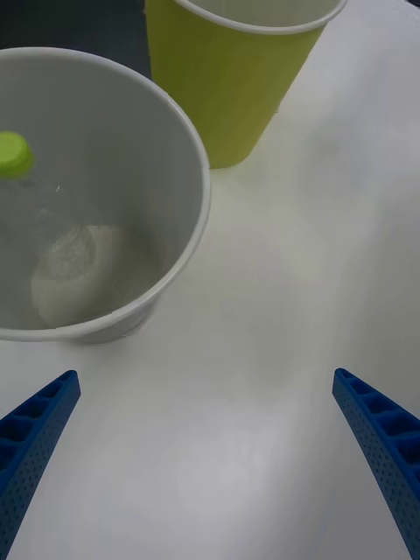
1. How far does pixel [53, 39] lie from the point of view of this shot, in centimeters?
Roughly 54.5 cm from the viewpoint.
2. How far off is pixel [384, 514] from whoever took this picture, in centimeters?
40.5 cm or so.
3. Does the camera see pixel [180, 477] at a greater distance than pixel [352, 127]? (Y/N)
N
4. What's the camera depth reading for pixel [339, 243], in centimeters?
Its depth is about 50.8 cm.
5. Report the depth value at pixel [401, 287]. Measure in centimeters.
The depth is 50.4 cm.
